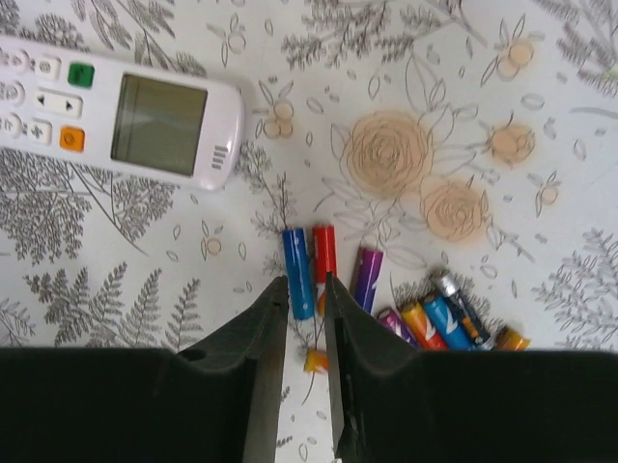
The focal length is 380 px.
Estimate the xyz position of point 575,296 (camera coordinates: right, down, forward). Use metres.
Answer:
(0.127, 0.029, 0.179)

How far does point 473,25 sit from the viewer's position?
0.537 ft

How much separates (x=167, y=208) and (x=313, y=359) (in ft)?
0.329

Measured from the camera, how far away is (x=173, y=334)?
19.1 cm

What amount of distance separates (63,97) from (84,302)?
99 millimetres

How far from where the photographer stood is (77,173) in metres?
0.182

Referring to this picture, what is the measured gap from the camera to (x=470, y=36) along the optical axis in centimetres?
16.4

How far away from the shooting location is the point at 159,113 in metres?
0.156

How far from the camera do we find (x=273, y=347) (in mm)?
108

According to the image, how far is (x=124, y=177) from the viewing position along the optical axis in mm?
181

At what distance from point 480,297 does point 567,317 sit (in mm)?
43

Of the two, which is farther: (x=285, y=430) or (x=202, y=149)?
(x=285, y=430)

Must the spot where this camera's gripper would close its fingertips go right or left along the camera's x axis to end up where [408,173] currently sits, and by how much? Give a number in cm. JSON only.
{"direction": "right", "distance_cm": 4.7}

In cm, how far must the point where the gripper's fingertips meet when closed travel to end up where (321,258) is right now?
2.7

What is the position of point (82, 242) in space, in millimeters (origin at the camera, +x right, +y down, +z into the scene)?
(-113, 3, 187)

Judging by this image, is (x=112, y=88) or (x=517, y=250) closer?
(x=112, y=88)

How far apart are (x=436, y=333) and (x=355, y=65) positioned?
128 mm

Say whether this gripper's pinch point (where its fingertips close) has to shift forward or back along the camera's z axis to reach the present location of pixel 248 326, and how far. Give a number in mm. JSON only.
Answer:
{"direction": "back", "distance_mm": 56}

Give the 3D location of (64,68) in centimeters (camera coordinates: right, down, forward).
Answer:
(-10.1, -6.9, 15.4)

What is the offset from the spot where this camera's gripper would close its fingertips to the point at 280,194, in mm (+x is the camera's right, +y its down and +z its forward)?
(-12, -39, 29)

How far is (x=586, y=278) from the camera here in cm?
17.7

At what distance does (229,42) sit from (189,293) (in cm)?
11.9

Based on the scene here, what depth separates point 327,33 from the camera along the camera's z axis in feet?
0.548

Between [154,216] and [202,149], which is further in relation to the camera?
[154,216]
